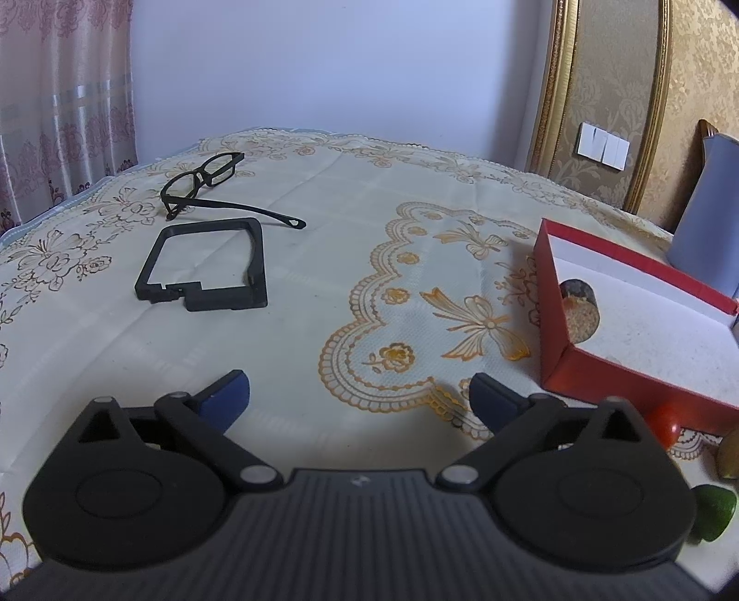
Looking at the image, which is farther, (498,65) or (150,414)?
(498,65)

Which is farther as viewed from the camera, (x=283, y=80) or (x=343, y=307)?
(x=283, y=80)

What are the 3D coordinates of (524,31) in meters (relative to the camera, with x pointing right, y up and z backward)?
(0.434, 0.691, -0.638)

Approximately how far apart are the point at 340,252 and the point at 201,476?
0.221 metres

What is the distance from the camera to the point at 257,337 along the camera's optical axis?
184 mm

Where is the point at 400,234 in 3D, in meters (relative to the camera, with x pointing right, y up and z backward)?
(0.035, 0.052, -0.300)

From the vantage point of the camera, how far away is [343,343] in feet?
0.615

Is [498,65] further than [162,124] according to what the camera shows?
No

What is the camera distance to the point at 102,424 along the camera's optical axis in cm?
7.1

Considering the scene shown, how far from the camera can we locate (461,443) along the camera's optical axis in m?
0.140

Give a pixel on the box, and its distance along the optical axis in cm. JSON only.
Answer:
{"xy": [601, 375], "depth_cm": 14.7}

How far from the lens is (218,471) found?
0.201 ft

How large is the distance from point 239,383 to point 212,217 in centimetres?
22.0

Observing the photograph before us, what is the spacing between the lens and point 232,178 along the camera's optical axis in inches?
15.49

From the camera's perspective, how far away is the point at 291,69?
776mm

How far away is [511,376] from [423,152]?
50.8 cm

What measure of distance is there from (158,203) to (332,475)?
36.5 cm

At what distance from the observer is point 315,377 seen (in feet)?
0.544
